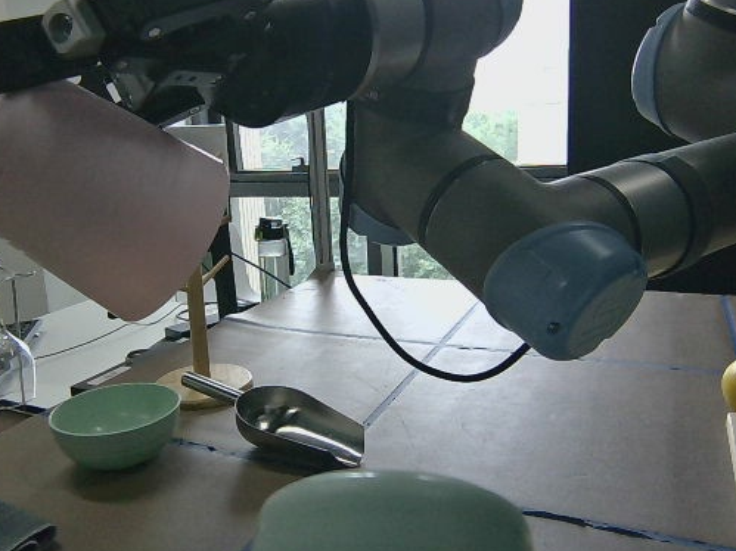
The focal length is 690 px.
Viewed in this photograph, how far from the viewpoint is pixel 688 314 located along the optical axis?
1167mm

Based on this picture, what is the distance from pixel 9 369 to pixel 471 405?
0.707 m

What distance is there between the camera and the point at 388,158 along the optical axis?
41.9 centimetres

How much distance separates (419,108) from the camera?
41.4 centimetres

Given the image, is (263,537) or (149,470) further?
(149,470)

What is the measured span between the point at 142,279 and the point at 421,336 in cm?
79.9

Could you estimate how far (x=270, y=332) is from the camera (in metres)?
1.153

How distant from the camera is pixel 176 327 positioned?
1.456 meters

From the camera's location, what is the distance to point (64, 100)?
1.001 feet

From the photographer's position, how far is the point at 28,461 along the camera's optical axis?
724 millimetres

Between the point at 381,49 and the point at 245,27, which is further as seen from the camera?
the point at 381,49

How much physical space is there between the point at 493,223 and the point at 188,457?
0.492 metres

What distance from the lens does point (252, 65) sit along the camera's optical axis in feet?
1.095

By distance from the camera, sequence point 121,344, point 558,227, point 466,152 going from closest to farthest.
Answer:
point 558,227
point 466,152
point 121,344

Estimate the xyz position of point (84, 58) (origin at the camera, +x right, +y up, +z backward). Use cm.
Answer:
(-12.4, 9.5, -29.4)

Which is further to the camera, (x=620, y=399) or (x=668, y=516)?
(x=620, y=399)

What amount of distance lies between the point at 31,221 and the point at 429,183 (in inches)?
8.39

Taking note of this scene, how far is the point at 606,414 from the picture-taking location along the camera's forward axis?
0.794 m

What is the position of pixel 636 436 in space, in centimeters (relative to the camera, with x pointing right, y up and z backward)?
(28.2, -17.0, -73.9)

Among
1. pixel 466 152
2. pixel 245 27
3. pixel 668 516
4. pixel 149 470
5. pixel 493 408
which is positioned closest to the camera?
pixel 245 27

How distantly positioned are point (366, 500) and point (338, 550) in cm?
1.1

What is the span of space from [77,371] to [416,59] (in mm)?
1078

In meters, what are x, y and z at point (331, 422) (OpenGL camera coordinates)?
(-0.040, -0.158, -0.740)
